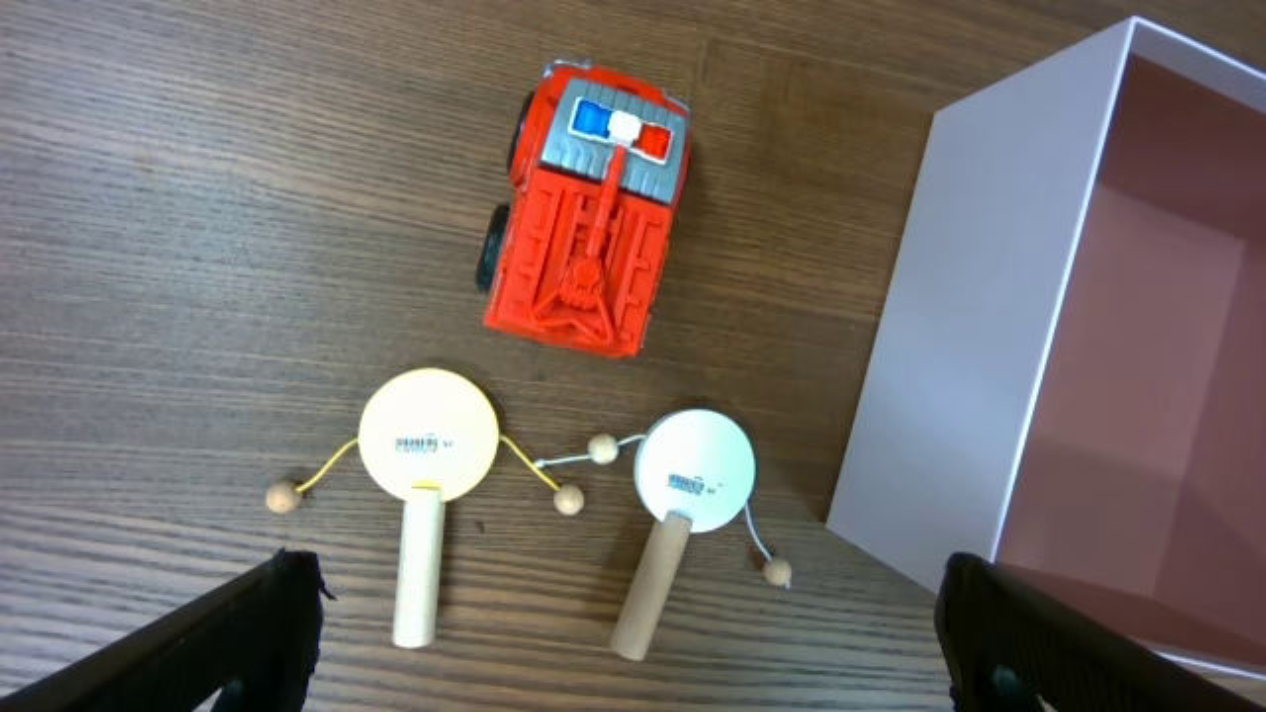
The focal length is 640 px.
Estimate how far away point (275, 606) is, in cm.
8.4
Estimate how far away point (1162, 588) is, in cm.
31.5
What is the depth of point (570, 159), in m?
0.185
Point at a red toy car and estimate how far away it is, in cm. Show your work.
Pixel: (574, 256)
Endpoints: (515, 189), (668, 230)
Apparent span = √((668 - 515)² + (230 - 189)²) = 158 px
Actual span ≈ 4.7 cm
Depth = focal length · actual span / apparent span = 640 · 4.7 / 158 = 19.0 cm
